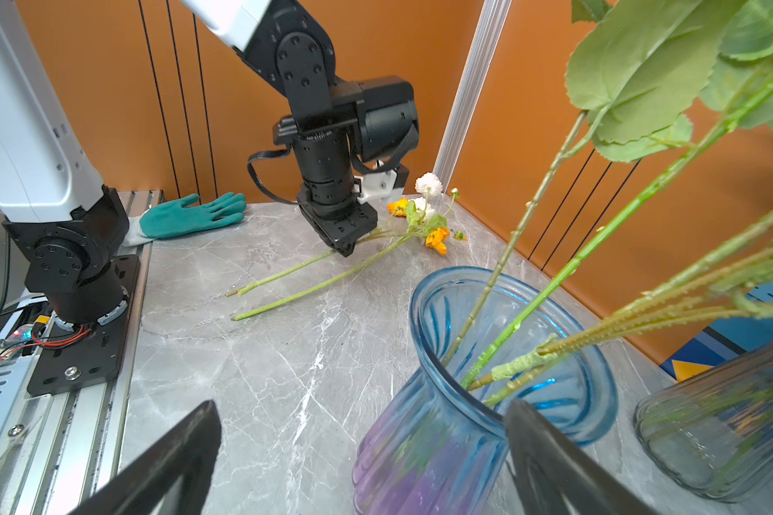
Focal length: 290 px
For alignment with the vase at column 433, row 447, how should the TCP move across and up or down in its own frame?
right 4.0 cm, then down 8.3 cm
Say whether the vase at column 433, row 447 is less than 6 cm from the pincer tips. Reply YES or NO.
NO
